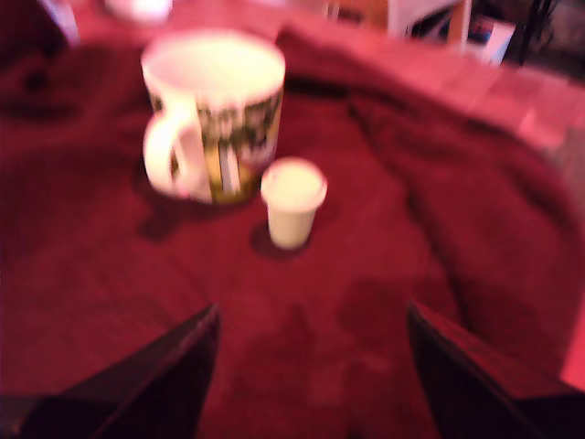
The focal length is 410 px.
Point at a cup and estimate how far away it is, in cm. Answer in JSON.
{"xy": [214, 81], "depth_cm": 28.4}
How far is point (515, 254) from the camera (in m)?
0.231
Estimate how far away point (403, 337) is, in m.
0.205
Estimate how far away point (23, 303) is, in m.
0.202
